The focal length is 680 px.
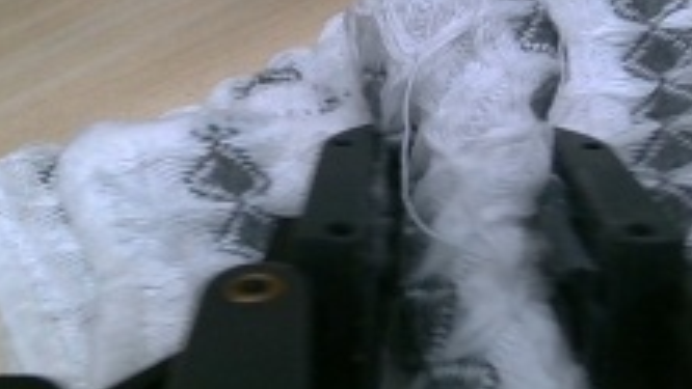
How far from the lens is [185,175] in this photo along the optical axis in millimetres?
98

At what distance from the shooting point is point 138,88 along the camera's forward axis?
13.7 cm

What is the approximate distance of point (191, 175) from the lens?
0.321 ft

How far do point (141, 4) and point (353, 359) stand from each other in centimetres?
10.5

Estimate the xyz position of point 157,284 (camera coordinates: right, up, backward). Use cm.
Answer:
(-2.4, -1.2, -9.1)

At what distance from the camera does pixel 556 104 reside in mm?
94

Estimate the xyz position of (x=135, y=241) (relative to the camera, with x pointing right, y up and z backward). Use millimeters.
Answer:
(-28, -6, -94)

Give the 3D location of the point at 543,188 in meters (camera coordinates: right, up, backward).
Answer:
(0.026, 0.001, -0.086)

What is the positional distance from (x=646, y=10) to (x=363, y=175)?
0.051m

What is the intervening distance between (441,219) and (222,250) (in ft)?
0.098

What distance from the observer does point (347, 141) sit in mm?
95

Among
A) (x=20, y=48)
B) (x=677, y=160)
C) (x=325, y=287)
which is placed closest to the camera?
(x=325, y=287)

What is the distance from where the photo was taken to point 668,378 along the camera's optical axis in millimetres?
69

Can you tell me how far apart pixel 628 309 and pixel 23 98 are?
0.120 metres

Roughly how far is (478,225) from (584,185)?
0.014 metres

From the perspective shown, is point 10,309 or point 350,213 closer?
point 350,213

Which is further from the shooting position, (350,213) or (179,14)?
(179,14)

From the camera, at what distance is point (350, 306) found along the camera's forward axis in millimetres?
72

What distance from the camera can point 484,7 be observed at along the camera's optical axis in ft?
0.314

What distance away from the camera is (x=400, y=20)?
0.098 meters

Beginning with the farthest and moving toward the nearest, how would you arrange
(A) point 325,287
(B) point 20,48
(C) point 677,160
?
(B) point 20,48 → (C) point 677,160 → (A) point 325,287

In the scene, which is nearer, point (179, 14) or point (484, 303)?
point (484, 303)
